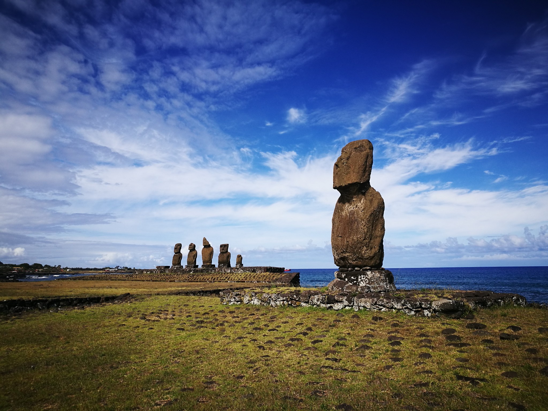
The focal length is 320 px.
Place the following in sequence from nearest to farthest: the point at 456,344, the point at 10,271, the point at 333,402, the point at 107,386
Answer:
the point at 333,402 → the point at 107,386 → the point at 456,344 → the point at 10,271

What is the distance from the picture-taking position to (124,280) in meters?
40.6

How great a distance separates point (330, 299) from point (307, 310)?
3.29ft

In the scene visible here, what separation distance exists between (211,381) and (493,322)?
778 centimetres

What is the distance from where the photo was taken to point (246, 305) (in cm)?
1462

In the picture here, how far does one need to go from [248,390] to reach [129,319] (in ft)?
30.0

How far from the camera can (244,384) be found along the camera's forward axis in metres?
6.32

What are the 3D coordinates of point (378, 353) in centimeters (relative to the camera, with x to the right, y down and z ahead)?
(251, 355, 761)

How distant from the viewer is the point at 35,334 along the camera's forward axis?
10.9 m

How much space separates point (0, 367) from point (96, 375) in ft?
8.78

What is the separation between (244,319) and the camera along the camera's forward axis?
12.1 meters

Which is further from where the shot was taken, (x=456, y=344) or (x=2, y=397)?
(x=456, y=344)

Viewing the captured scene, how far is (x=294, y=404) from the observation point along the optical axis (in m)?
5.29

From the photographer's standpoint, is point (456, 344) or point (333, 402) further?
point (456, 344)

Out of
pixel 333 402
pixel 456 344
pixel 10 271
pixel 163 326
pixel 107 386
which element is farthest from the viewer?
pixel 10 271

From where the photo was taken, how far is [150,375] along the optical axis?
7.00 meters

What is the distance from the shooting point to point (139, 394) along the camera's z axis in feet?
19.7

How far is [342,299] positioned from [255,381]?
6.17m

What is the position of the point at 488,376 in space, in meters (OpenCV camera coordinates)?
(4.00, 3.19, 5.93)

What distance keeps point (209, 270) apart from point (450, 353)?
3607 cm

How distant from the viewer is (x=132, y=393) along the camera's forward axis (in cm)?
608

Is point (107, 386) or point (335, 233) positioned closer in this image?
point (107, 386)

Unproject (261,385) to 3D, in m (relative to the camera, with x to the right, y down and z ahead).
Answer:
(-0.25, 3.51, 6.21)
